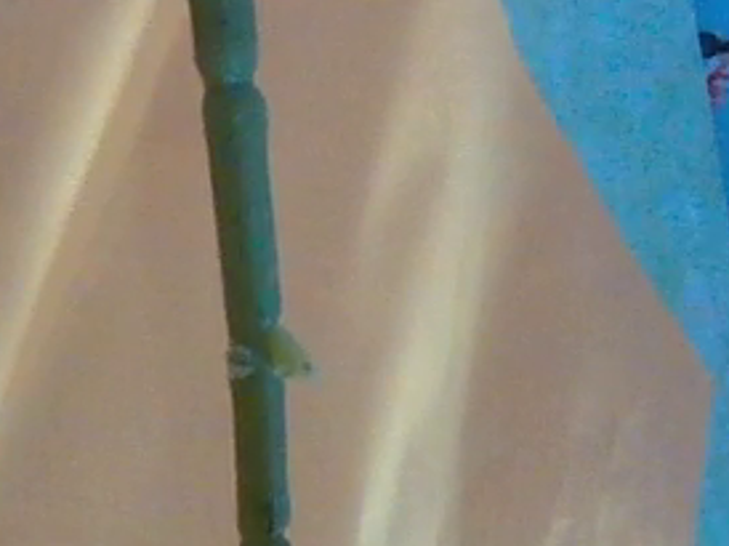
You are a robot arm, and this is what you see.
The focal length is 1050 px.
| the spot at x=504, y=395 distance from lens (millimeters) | 267 |
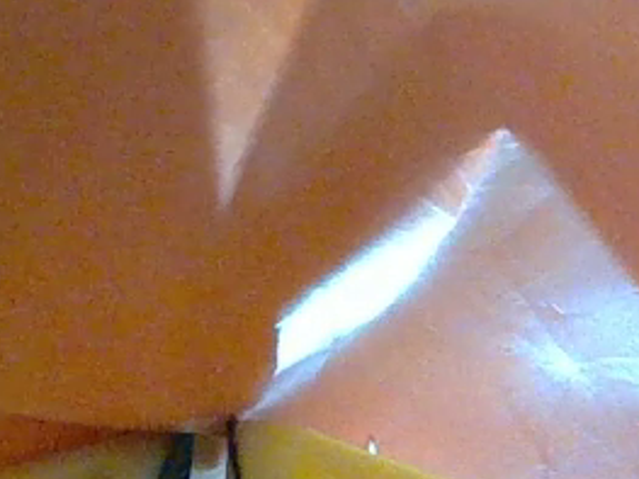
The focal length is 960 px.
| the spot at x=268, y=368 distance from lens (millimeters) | 92 |
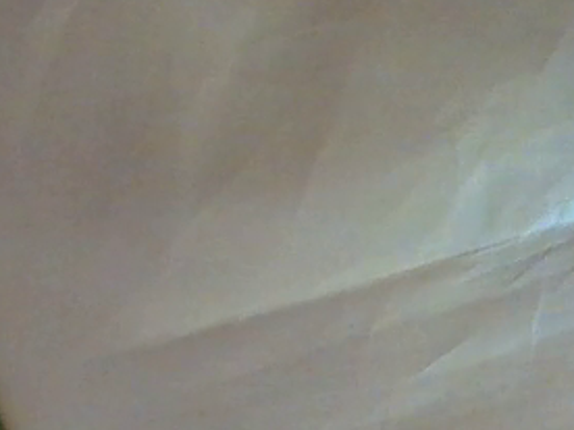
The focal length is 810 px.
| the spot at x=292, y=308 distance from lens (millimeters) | 130 |
